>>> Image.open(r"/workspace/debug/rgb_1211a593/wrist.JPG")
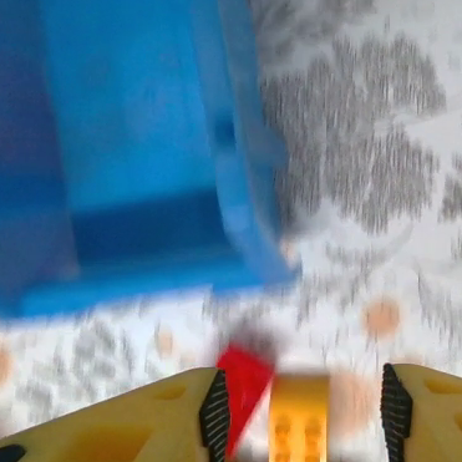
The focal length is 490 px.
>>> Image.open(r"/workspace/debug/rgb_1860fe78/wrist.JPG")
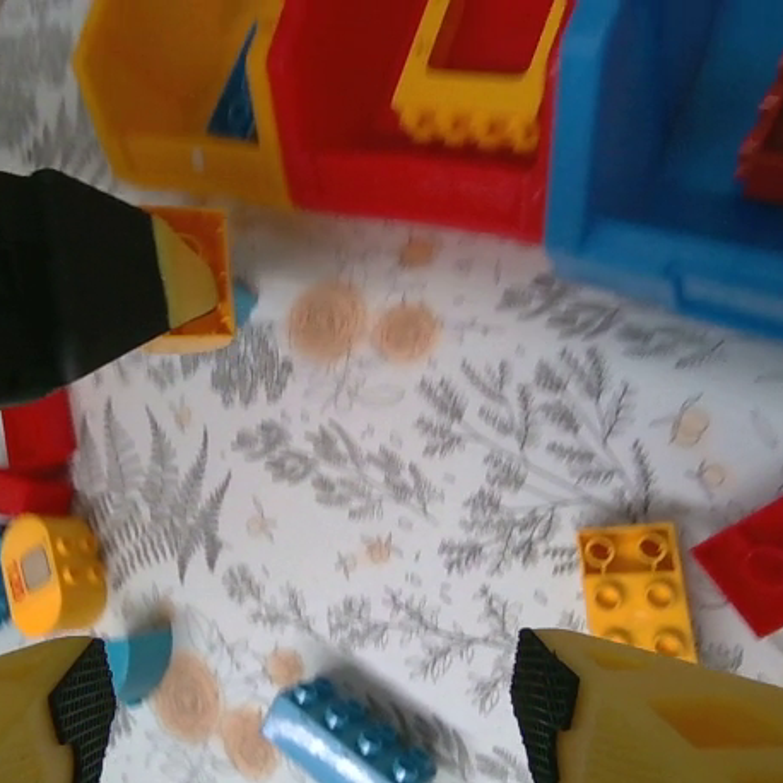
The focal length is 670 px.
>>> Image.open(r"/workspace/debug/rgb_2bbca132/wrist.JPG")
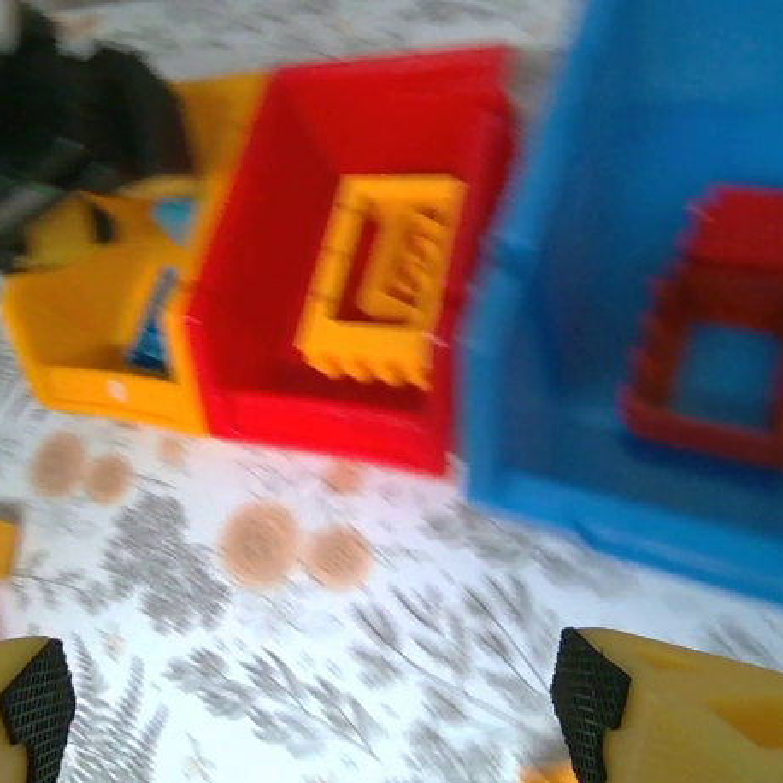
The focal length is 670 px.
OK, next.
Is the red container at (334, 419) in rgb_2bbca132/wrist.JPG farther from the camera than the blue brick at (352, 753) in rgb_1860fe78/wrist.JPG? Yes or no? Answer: Yes.
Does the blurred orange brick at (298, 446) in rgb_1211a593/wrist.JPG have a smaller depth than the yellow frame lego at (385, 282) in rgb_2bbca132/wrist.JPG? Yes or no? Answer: Yes.
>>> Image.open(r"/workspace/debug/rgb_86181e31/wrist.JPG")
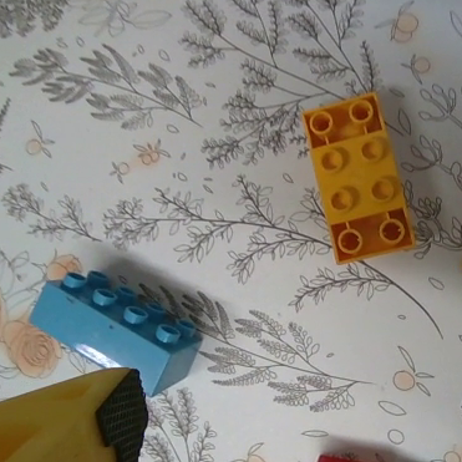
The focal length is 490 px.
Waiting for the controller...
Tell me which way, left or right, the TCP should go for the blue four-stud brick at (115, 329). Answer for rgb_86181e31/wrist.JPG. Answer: Left.
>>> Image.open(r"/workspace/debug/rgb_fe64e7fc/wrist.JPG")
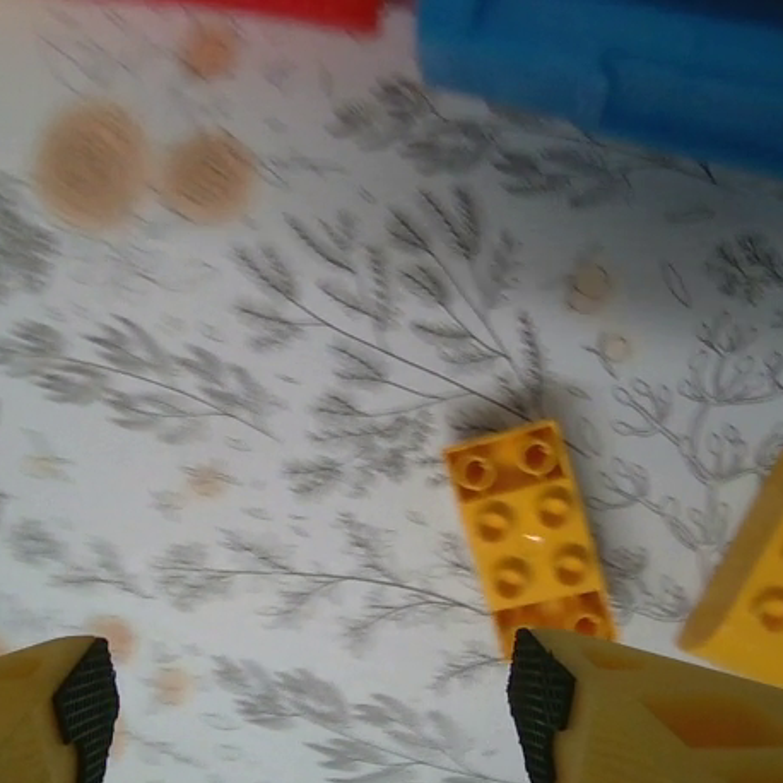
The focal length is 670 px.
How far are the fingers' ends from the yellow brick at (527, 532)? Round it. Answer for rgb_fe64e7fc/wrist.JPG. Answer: 10 cm.
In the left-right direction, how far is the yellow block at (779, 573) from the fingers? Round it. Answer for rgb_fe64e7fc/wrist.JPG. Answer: 12 cm right.
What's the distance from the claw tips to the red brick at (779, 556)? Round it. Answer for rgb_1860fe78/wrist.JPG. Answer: 18 cm.
